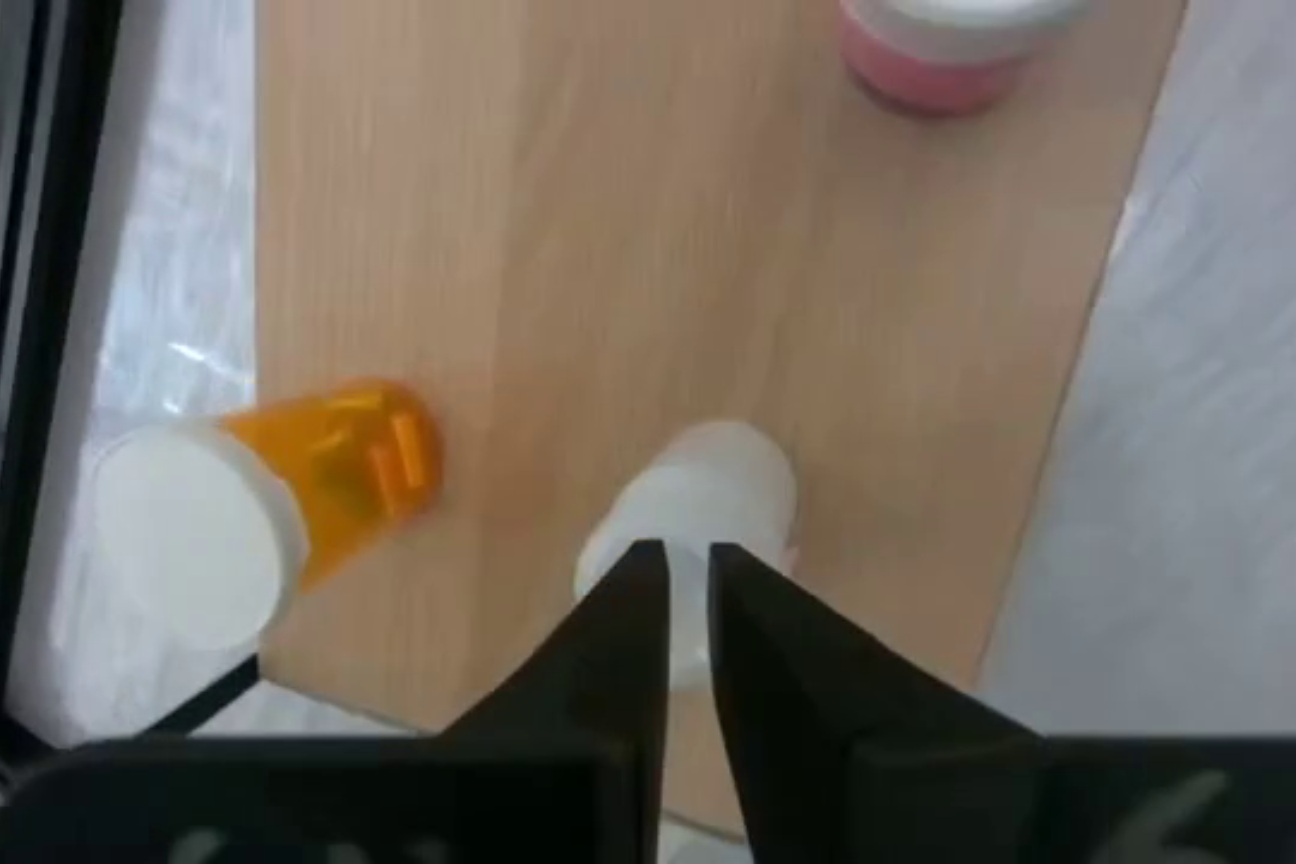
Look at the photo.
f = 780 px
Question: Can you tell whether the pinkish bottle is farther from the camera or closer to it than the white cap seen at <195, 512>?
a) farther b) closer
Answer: b) closer

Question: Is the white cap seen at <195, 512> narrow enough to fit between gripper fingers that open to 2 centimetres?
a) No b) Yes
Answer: a) No

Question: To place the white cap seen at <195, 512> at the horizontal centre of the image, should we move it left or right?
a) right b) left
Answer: a) right

